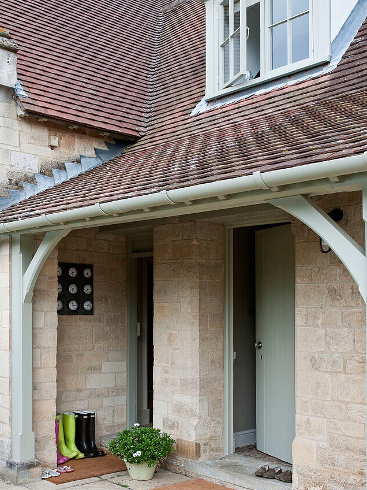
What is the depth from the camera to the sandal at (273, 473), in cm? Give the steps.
Opposite edges: (265, 478), (279, 466)
Real size across the view ≈ 16.4 cm
Size in the image = √((279 − 265)² + (478 − 466)²) = 18 px
Focal length ≈ 600 px
Distance from the camera = focal length × real size / size in the image = 600 × 16.4 / 18 = 546.7 cm
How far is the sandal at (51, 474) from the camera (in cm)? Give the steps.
Opposite edges: (41, 477), (60, 473)
Real size across the view ≈ 20.3 cm
Size in the image = √((60 − 41)² + (477 − 473)²) = 19 px
Distance from the camera = focal length × real size / size in the image = 600 × 20.3 / 19 = 641.1 cm
